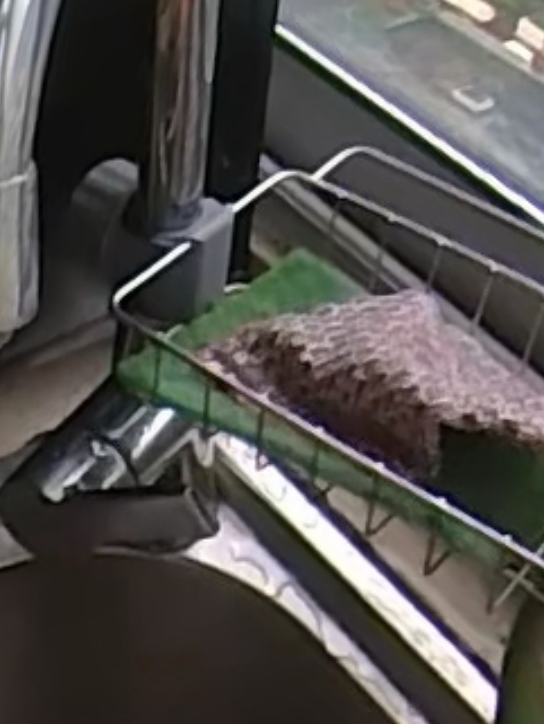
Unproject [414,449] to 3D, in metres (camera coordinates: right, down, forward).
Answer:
(0.045, 0.028, 0.425)

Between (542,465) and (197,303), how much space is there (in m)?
0.14

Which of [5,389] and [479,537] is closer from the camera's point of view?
[479,537]

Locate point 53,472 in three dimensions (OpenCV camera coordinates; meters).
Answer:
(-0.082, 0.041, 0.493)

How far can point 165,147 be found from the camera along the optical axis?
45.6cm

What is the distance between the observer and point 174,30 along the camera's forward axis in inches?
16.03

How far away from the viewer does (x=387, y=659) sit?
544 millimetres

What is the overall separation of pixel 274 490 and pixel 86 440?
11.4 cm

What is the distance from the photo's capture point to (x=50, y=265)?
623 millimetres

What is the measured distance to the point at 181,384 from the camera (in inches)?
17.89

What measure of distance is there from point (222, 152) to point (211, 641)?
31.0cm

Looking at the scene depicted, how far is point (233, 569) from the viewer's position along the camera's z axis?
0.58m

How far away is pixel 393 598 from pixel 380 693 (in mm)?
38

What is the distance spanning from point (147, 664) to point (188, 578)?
5.3cm

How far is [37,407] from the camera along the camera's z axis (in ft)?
2.01

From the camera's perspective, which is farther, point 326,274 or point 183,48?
point 326,274

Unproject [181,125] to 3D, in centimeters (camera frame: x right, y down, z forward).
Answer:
(-3.1, -8.0, 44.7)

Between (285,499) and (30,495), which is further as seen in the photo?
(285,499)

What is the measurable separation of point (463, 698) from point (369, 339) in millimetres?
166

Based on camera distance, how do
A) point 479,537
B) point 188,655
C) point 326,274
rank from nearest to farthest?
point 479,537
point 326,274
point 188,655

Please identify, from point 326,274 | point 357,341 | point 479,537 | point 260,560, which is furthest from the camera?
point 260,560

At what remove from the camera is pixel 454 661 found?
1.748 ft

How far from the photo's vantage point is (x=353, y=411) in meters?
0.43
